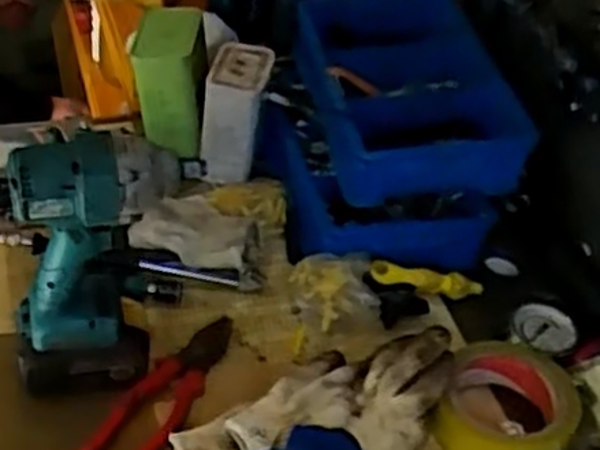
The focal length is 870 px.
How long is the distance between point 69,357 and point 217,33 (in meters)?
0.48

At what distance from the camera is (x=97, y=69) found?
1470 millimetres

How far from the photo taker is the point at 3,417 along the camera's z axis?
71.6 centimetres

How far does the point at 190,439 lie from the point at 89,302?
0.14 meters

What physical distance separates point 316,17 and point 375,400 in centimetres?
45.1

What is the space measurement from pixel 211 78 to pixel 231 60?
3.3 cm

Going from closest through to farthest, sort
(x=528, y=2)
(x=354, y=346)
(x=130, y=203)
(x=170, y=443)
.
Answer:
1. (x=130, y=203)
2. (x=170, y=443)
3. (x=354, y=346)
4. (x=528, y=2)

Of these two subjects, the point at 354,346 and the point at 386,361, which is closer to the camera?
the point at 386,361

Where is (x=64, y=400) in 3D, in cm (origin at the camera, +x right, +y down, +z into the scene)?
(-20.1, 15.1, 72.8)

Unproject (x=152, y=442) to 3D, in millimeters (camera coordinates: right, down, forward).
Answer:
(-121, 180, 712)

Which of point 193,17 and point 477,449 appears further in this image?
point 193,17

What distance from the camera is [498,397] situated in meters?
0.84

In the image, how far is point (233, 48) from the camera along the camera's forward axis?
3.004 ft

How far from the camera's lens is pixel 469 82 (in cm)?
95.3

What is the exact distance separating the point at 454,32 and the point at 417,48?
3.8cm

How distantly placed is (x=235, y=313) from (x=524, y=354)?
0.813 ft

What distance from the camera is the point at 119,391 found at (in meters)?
0.74

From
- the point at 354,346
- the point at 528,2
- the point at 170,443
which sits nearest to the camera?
the point at 170,443

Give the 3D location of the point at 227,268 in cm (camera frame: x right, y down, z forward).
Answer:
(-7.2, 4.3, 85.8)

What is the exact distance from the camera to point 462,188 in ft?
2.94

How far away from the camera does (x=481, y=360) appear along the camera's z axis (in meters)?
0.79

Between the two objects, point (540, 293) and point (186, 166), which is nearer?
point (186, 166)

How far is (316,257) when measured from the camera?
852mm
